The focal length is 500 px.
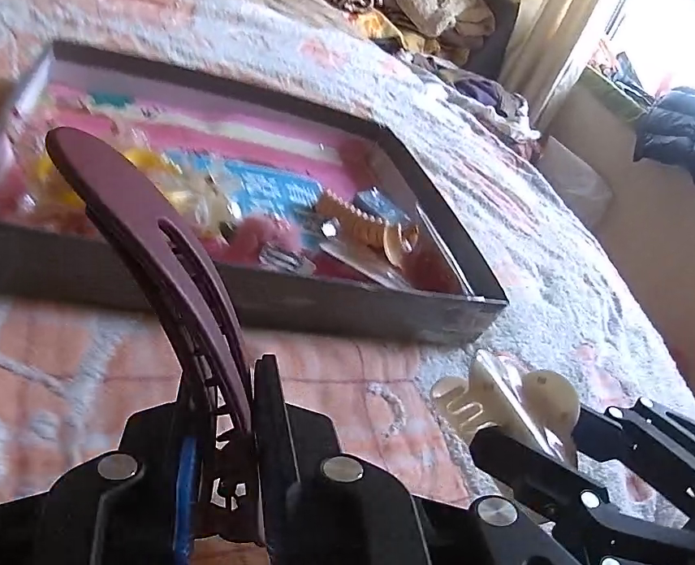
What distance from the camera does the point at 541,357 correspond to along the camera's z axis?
35.6 cm

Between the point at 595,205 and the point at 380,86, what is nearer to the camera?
the point at 380,86

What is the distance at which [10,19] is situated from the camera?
364mm

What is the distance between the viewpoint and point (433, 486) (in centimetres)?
23.0

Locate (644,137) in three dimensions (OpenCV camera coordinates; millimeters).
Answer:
(1053, -456, 1455)

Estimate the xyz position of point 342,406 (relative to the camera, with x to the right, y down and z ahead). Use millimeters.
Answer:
(-1, 58, 235)

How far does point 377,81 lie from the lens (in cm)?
72.9

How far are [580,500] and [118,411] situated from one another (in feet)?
0.544

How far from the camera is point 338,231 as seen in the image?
12.24 inches

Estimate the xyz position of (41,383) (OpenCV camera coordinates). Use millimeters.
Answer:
(-111, 40, 159)

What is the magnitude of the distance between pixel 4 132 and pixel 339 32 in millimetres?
849

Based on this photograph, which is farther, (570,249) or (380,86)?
(380,86)

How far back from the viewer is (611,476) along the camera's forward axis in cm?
30.0

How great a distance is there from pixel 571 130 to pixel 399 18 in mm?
770

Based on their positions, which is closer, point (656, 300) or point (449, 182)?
point (449, 182)

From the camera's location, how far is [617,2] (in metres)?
1.507

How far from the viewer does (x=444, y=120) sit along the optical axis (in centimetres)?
71.1

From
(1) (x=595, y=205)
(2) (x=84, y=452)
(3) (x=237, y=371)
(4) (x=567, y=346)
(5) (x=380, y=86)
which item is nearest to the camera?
(3) (x=237, y=371)

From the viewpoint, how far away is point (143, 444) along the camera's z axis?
0.082 meters

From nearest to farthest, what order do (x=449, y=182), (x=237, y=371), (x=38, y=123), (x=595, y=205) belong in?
1. (x=237, y=371)
2. (x=38, y=123)
3. (x=449, y=182)
4. (x=595, y=205)

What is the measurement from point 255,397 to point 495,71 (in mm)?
2030

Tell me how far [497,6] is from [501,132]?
2.488 feet

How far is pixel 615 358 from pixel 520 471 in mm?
346
